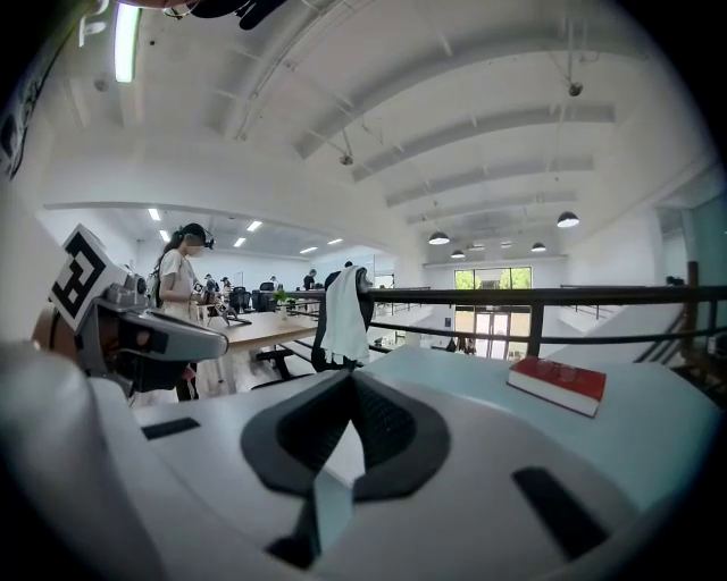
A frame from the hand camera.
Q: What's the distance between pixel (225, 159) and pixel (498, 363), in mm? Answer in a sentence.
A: Pixel (498, 363) lies at a distance from pixel (225, 159) of about 3727 millimetres.
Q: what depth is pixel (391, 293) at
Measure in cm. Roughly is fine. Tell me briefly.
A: Measured from the camera, pixel (391, 293) is 105 centimetres away.
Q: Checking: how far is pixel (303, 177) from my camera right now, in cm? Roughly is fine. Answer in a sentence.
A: Seen from the camera, pixel (303, 177) lies at a depth of 297 centimetres.
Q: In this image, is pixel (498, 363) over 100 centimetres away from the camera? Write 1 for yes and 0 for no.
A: 0
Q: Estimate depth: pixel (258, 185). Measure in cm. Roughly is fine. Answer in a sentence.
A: From the viewpoint of this photo, pixel (258, 185) is 236 centimetres away.
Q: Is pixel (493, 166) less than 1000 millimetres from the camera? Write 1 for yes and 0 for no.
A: 0
